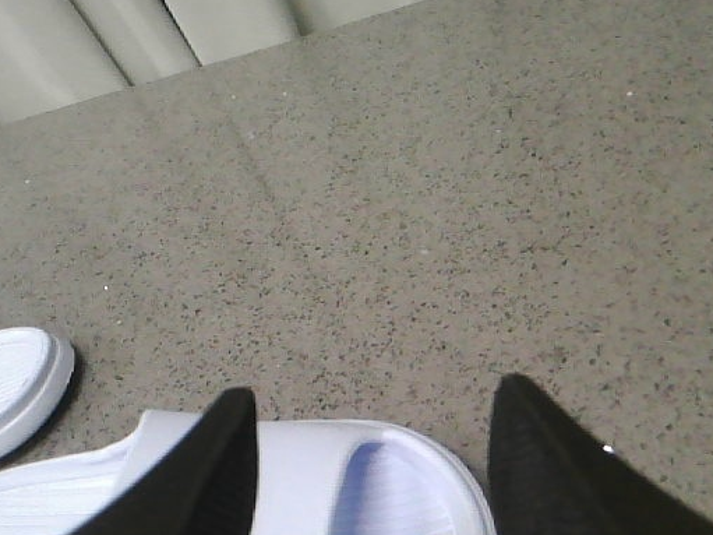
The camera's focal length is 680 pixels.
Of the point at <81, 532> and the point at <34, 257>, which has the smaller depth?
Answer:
the point at <81, 532>
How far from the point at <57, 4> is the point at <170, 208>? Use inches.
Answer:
about 10.5 inches
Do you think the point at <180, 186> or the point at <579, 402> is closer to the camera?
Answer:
the point at <579, 402>
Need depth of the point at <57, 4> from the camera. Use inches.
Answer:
about 23.5 inches
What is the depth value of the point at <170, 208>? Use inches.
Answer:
about 18.1 inches
